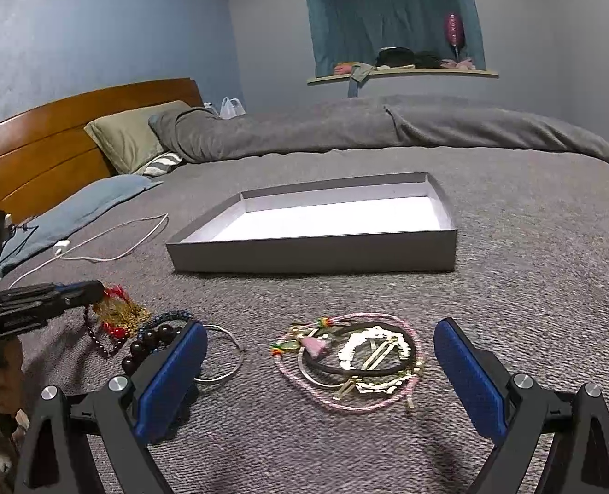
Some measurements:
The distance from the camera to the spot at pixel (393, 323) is 16.9 cm.
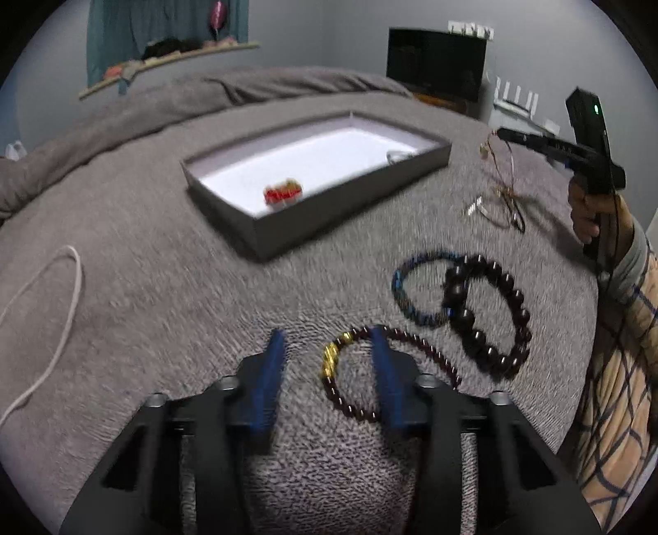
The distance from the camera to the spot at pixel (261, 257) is 16.6 cm.
